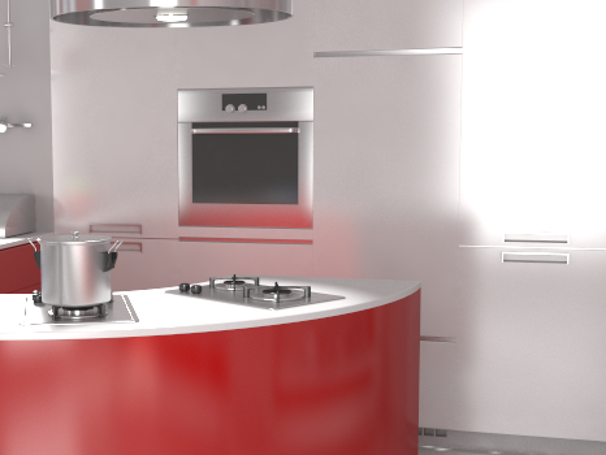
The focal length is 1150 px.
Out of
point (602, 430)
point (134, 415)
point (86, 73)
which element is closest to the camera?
point (134, 415)

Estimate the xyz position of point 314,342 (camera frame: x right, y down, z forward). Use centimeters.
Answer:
(3, 30, 304)

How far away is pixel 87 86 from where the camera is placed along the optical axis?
5084 millimetres

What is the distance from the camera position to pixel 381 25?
15.7ft

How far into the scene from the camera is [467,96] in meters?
4.74

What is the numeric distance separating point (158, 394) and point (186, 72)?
2.44m

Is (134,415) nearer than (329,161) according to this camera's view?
Yes

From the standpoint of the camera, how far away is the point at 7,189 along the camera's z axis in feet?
17.1

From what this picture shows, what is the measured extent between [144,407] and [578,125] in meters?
2.51

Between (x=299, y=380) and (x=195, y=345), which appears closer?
(x=195, y=345)

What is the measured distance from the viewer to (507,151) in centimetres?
473

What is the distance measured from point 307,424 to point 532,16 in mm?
2272

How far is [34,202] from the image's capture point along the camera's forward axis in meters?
5.19

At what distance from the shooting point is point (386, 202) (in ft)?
15.9

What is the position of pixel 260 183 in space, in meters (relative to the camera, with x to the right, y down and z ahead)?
(-0.18, -0.19, 4.96)

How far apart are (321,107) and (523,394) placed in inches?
56.5

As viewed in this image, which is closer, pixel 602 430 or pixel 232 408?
pixel 232 408

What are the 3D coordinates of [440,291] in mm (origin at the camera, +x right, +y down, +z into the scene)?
(558, 266, 4836)

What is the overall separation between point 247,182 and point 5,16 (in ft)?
4.44

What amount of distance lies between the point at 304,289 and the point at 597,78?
1938 mm

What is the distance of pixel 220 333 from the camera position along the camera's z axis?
286cm

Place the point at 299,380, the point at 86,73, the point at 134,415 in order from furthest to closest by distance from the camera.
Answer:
the point at 86,73, the point at 299,380, the point at 134,415

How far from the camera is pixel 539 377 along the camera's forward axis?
4.78 metres
